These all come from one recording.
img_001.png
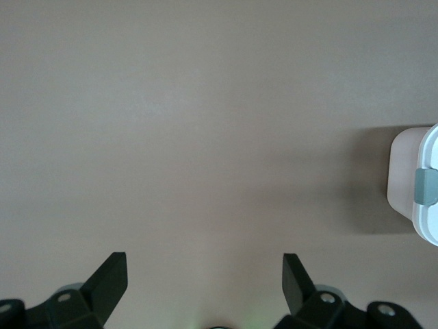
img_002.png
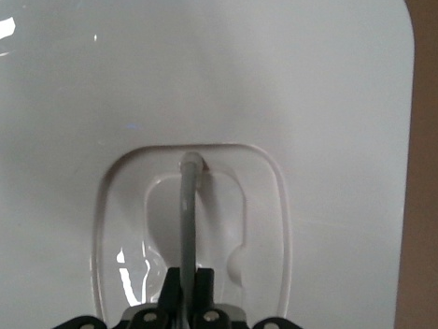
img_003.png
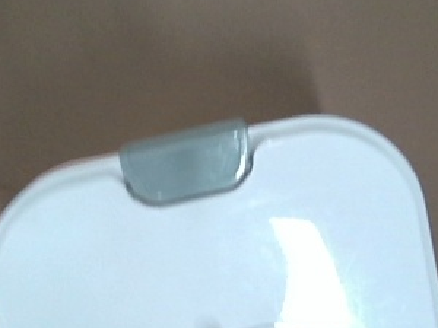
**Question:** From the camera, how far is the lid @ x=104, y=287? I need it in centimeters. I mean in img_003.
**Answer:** 29.2 centimeters

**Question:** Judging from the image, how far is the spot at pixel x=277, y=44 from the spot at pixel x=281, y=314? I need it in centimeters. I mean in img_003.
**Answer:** 22.5 centimeters

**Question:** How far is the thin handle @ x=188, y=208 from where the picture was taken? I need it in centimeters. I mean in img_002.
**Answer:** 16.2 centimeters

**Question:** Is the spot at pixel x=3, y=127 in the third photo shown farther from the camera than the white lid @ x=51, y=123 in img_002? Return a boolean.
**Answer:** true

